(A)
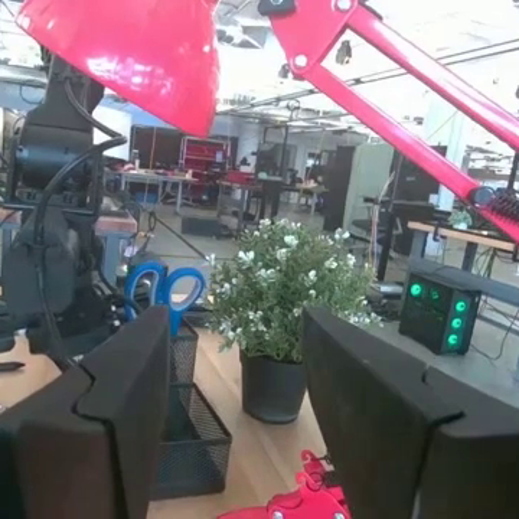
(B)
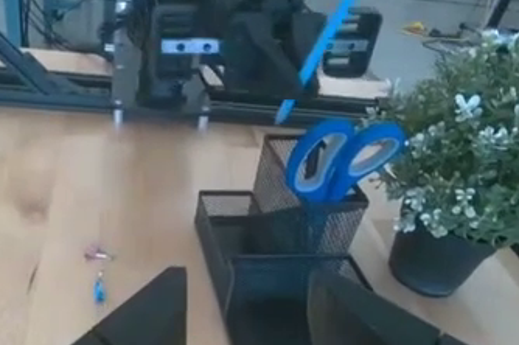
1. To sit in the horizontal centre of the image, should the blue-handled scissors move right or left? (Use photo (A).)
right
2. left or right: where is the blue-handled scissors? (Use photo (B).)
right
